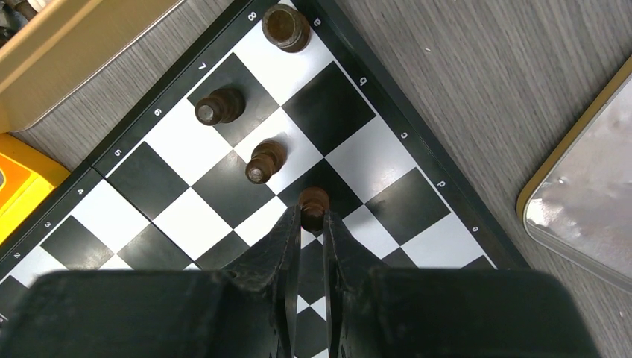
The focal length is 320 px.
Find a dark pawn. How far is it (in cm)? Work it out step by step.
Location: (313, 202)
Edges: (304, 229), (319, 187)
Span in the image = sqrt((319 - 304)**2 + (229 - 187)**2) = 45 px
Physical span ~ 2.2 cm
Depth = focal length * physical span / span in the image = 320 * 2.2 / 45 = 15.6 cm
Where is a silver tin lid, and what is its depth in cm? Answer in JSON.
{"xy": [589, 202], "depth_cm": 17.4}
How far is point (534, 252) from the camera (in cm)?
18.8
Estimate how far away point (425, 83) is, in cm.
15.9
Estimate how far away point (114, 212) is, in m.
0.173
